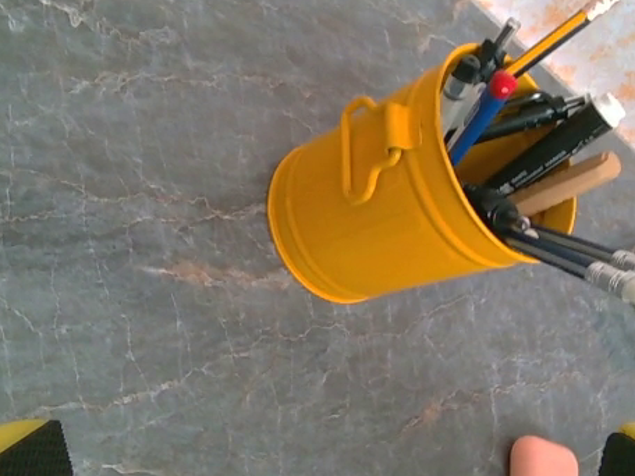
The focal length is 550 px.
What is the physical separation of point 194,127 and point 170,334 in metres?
0.10

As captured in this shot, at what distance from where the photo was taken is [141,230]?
23.7 cm

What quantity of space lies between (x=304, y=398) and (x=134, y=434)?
3.30 inches

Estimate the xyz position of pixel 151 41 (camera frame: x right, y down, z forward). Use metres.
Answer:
(-0.079, -0.094, 0.263)

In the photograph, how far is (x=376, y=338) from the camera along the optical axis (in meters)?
0.31

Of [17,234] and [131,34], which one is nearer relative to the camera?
[17,234]

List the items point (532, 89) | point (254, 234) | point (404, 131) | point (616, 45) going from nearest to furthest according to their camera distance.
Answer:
point (404, 131)
point (532, 89)
point (254, 234)
point (616, 45)

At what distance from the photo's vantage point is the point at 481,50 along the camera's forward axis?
0.22 m

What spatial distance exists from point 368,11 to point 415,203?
0.716ft

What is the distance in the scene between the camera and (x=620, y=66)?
555 mm

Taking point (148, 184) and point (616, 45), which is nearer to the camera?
point (148, 184)

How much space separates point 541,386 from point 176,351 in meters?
0.28

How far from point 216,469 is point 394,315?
0.14 metres

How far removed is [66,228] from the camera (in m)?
0.22

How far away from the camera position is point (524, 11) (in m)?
0.51

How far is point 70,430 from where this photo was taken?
20.2 cm

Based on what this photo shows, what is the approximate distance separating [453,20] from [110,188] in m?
0.32

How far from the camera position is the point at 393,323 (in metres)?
0.32

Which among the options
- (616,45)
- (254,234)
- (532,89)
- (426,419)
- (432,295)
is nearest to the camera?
(532,89)

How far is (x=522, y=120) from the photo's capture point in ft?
0.80

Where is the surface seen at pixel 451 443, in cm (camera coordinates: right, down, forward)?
(8.0, 12.3, 32.3)

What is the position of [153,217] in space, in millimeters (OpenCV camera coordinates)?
(-72, -9, 242)
